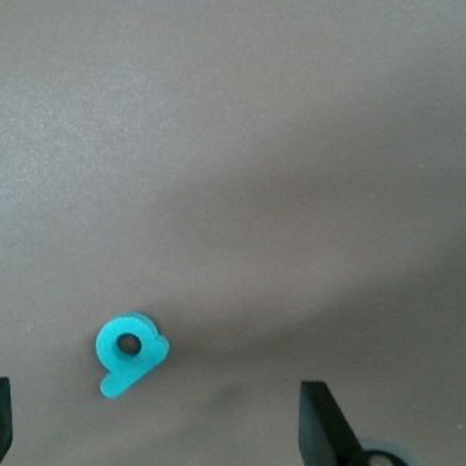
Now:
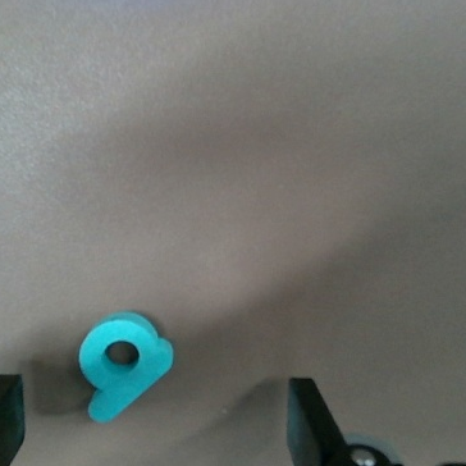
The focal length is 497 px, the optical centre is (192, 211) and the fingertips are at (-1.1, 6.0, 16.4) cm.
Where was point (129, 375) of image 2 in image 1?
[133, 361]
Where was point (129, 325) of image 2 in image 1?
[136, 322]
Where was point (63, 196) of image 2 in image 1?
[92, 219]
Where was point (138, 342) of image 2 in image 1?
[142, 336]
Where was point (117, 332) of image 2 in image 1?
[126, 326]
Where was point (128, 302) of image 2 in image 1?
[137, 303]
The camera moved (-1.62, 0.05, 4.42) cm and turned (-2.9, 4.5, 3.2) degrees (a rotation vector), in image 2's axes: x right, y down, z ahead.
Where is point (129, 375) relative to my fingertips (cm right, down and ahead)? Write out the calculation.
In image 1: (133, 361)
Lens distortion: small
With the camera's turn undone = (133, 361) rotated by (2.9, -4.5, -3.2) degrees = (102, 340)
Shift in y = 340 − 375 = -35 px
Pixels from centre = 340 − 211 = 129 px
Depth = (focal length × move down − pixels from centre × move ahead) / shift = (497 × 0.05 − 129 × 4.42) / (-35) = (24.85 − 570.18) / (-35) = -545.33 / (-35) = 15.6 cm
Right of the camera = (x − centre x) × depth / focal length = (129 − 192) × 15.6 / 497 = -2.0 cm
Down from the camera = (y − centre y) × depth / focal length = (375 − 211) × 15.6 / 497 = 5.1 cm
Offset = (right, down, depth) − fingertips = (-2.0, 5.1, 15.6) − (-1.1, 6.0, 16.4) = (-0.9, -0.9, -0.8) cm
Between the fingers? yes
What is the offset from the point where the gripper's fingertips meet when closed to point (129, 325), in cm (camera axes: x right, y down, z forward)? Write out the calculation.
In image 1: (136, 322)
Lens distortion: small
With the camera's turn undone = (136, 322) rotated by (2.9, -4.5, -3.2) degrees = (102, 301)
Shift in x = 102 − 129 = -27 px
Pixels from centre = 102 − 192 = -90 px
Depth = (focal length × move right − pixels from centre × move ahead) / shift = (497 × (-1.62) − (-90) × 4.42) / (-27) = (-805.14 − (-397.8)) / (-27) = -407.34 / (-27) = 15.1 cm
Right of the camera = (x − centre x) × depth / focal length = (129 − 192) × 15.1 / 497 = -1.9 cm
Down from the camera = (y − centre y) × depth / focal length = (325 − 211) × 15.1 / 497 = 3.5 cm
Offset = (right, down, depth) − fingertips = (-1.9, 3.5, 15.1) − (-1.1, 6.0, 16.4) = (-0.8, -2.5, -1.3) cm
Between the fingers? no
